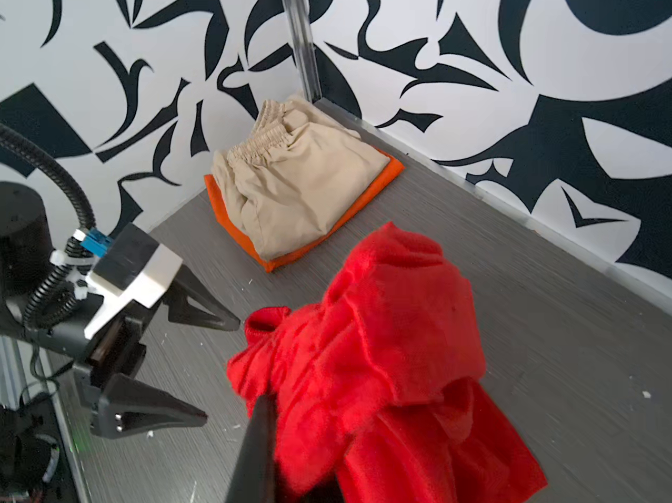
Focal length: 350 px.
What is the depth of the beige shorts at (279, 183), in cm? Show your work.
True size ≈ 25.1 cm
Endpoints: (237, 228), (338, 123)
Size in pixels = √((338 - 237)² + (228 - 123)²) = 146 px
Distance from the camera = focal length · true size / size in pixels = 350 · 25.1 / 146 = 60.2 cm
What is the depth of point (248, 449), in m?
0.073
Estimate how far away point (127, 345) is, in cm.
30.2
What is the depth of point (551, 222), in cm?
54.6
